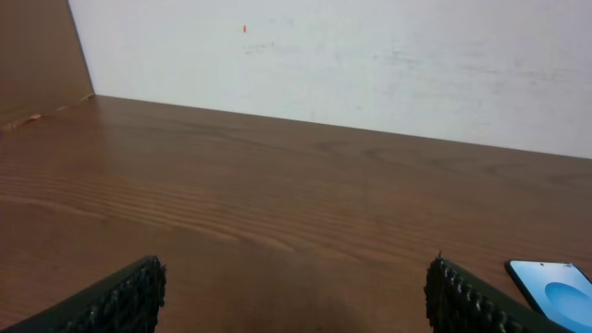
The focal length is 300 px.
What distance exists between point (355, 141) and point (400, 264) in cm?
29.0

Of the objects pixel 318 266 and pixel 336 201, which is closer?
pixel 318 266

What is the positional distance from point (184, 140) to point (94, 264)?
0.27 metres

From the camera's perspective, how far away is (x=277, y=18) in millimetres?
533

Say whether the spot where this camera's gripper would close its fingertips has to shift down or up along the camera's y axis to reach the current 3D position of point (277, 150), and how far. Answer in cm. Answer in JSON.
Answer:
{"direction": "up", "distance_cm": 6.2}

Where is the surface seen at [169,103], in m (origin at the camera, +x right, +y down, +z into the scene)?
(-0.278, -0.138, 0.648)

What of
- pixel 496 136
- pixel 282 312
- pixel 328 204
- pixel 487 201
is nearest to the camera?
pixel 282 312

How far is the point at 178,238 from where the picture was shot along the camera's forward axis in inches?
12.75

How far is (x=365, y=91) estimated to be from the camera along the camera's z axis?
57.3cm

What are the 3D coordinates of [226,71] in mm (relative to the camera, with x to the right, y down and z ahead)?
(-143, -189, 595)

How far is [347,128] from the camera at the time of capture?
0.61m

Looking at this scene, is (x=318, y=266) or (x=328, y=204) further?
(x=328, y=204)

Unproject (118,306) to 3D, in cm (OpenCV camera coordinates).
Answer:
(-4.4, 3.4, 7.2)

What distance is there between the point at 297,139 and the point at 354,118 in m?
0.14

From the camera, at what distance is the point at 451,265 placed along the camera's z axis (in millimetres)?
84

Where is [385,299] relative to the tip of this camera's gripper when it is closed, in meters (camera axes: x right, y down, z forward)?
(0.082, 0.090, 0.184)

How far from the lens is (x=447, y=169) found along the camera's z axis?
49.6cm

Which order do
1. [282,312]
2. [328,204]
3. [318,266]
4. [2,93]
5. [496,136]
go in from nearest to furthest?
[282,312] < [318,266] < [328,204] < [2,93] < [496,136]

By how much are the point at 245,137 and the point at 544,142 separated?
0.57 m

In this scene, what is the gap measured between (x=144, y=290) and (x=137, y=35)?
2.105 feet

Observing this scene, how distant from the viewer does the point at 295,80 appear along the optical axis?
582 mm

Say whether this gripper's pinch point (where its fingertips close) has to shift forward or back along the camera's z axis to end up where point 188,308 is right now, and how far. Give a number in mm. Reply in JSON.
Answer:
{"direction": "forward", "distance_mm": 161}

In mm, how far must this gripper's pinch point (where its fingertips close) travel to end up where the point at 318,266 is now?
221

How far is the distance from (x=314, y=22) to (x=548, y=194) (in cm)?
46.6

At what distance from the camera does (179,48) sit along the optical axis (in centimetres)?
58.5

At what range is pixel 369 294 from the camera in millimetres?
282

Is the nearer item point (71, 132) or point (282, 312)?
point (282, 312)
